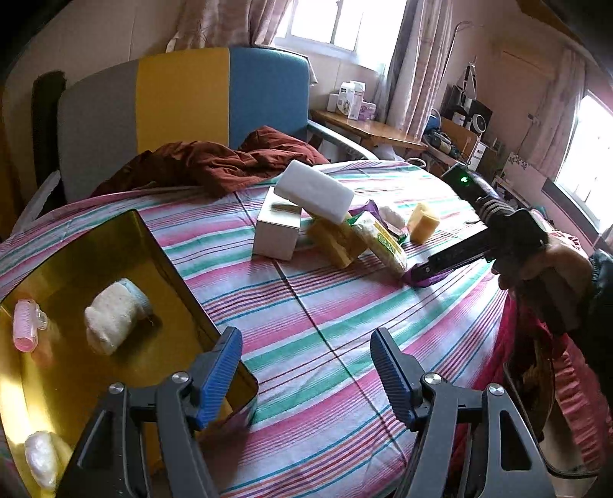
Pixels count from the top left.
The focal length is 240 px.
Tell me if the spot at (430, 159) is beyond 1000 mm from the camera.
yes
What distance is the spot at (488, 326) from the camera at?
270 mm
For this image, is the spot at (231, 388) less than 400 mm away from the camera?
yes
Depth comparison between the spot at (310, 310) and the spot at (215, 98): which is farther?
the spot at (215, 98)
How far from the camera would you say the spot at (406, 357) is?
87 mm
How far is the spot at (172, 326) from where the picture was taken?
205 mm
